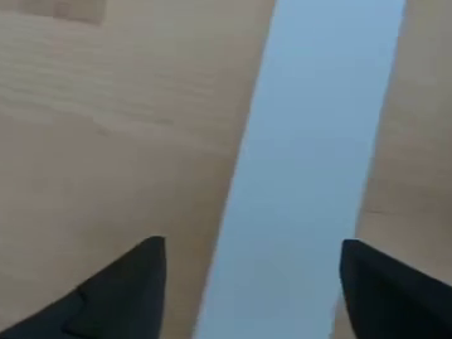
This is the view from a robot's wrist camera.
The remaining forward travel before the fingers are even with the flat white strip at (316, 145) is 6 cm.
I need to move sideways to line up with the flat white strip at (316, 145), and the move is 3 cm to the right.
